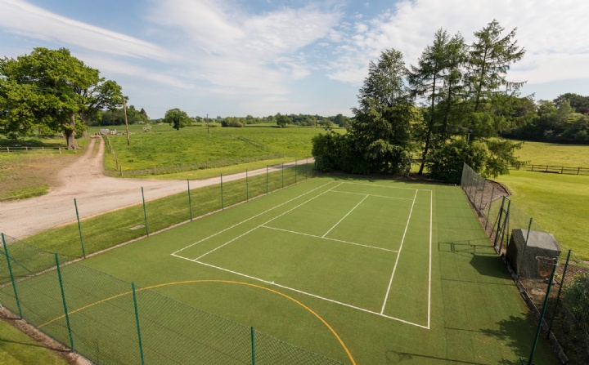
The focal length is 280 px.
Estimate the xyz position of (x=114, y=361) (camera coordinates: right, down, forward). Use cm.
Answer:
(-427, 424, 652)

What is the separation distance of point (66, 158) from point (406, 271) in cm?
4384

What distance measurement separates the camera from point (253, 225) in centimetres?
1582

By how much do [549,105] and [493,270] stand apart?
26630mm

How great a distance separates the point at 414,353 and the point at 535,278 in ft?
21.6

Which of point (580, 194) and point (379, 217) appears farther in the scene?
point (580, 194)

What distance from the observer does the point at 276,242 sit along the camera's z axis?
1352 cm

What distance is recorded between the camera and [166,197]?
21109 millimetres

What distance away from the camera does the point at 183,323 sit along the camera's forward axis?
25.6 ft

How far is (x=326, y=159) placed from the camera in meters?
34.6

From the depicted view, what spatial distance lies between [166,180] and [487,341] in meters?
28.4

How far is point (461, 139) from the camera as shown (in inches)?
1188

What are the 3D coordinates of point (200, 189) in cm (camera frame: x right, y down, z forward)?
(-815, 56, 2375)

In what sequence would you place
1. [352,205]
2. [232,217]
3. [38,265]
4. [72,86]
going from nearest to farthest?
[38,265] → [232,217] → [352,205] → [72,86]

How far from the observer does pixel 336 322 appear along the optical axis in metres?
8.01

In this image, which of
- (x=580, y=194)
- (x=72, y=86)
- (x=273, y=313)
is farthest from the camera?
(x=72, y=86)

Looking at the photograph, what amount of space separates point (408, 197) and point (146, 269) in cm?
2010

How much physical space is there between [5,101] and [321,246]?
4690 cm

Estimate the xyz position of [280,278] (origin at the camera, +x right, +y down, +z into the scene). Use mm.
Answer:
(-536, 3612, 10305)

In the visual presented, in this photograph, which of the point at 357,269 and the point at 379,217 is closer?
the point at 357,269

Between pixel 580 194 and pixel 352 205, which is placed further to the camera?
pixel 580 194

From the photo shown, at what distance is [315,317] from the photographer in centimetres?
823

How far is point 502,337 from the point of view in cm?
751
